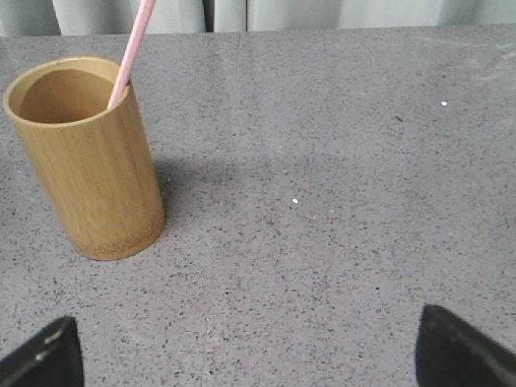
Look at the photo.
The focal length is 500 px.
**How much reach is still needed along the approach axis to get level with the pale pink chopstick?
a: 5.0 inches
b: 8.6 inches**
b

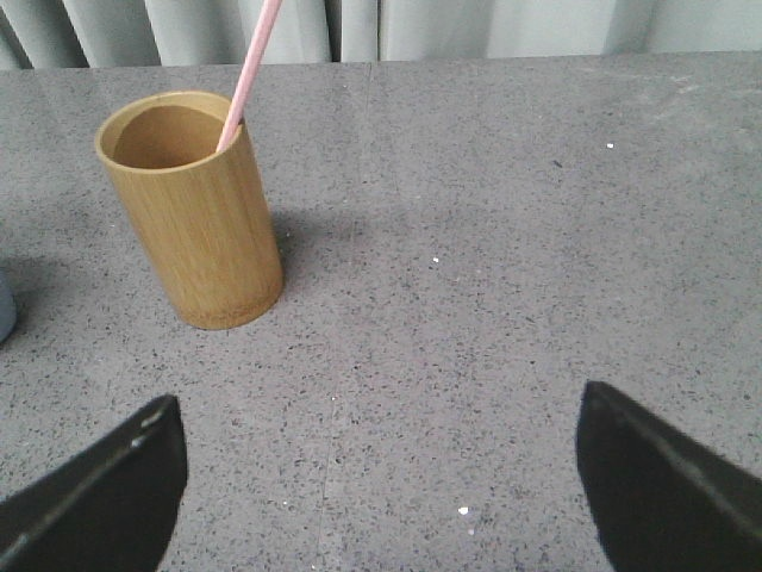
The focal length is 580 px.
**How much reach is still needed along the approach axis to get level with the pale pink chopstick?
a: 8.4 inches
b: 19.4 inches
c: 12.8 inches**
a

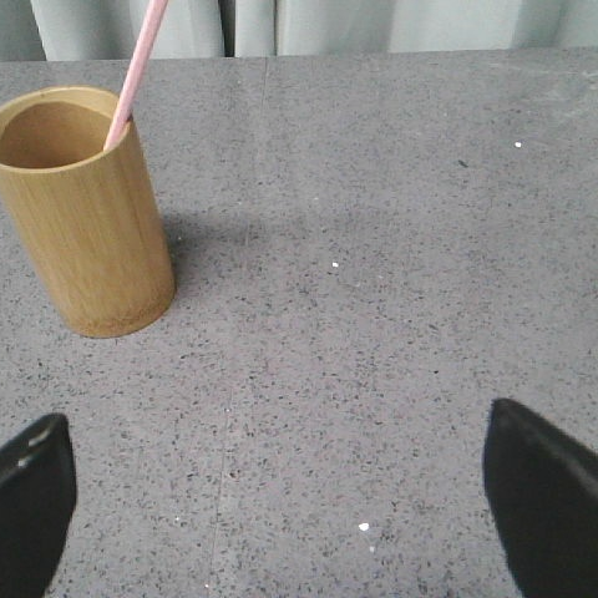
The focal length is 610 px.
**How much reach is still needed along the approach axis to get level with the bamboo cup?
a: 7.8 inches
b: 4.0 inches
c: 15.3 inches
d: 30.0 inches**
a

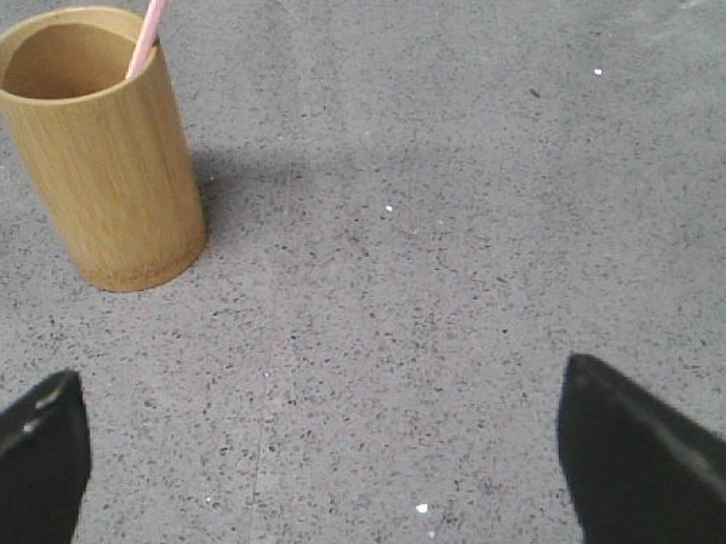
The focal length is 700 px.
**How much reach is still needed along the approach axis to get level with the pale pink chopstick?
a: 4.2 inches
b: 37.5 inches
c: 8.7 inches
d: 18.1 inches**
c

